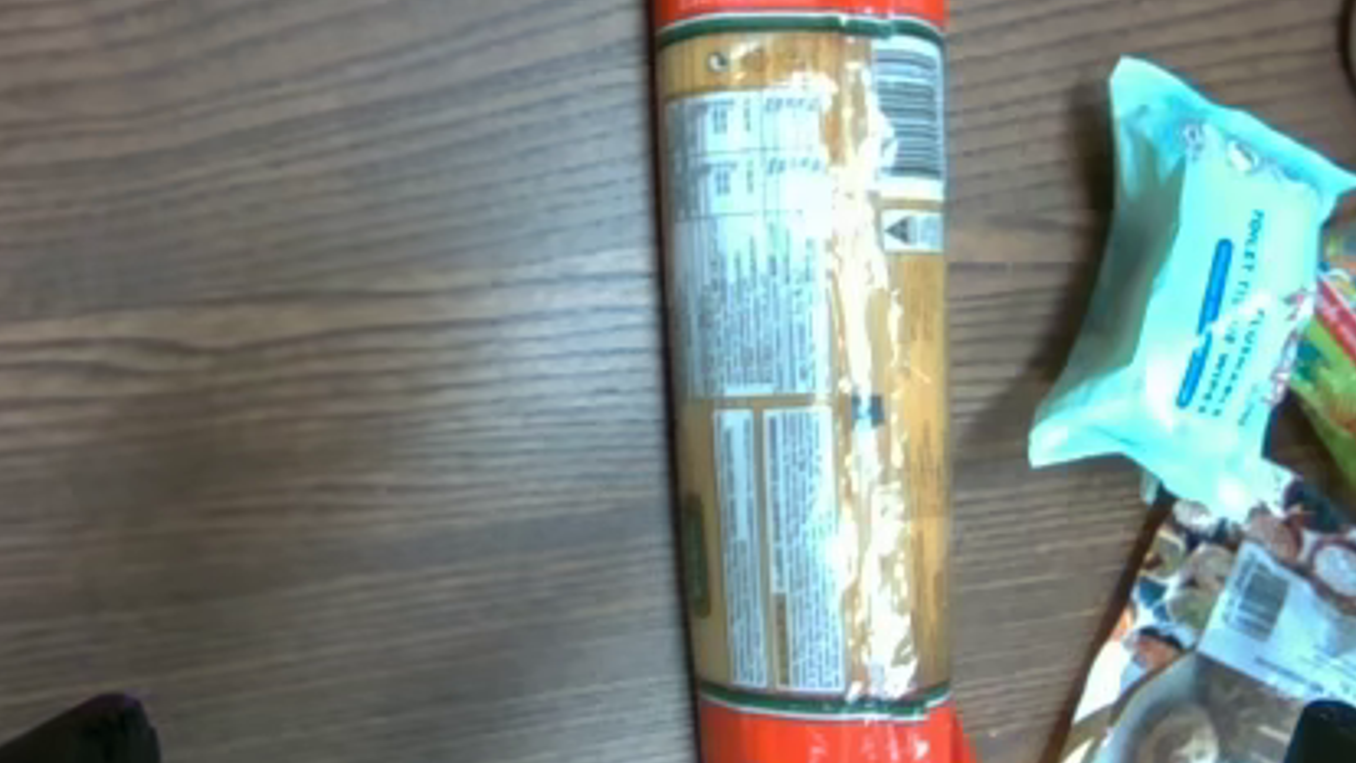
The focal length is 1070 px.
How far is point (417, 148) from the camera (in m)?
0.29
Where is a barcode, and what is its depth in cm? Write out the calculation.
Position in the image: (908, 63)
Edges: (908, 44), (908, 175)
Size in the image = 175 − 44 = 131 px
Physical size ≈ 3.6 cm
Depth = focal length × physical size / size in the image = 1070 × 3.6 / 131 = 29.4 cm
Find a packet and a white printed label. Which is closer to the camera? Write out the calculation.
Packet: at (1164, 397), depth ≈ 29.2 cm
White printed label: at (1285, 640), depth ≈ 32.4 cm
Compare the depths: 29.2 < 32.4
Closer to the camera: packet
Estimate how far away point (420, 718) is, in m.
0.30
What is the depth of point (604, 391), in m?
0.31
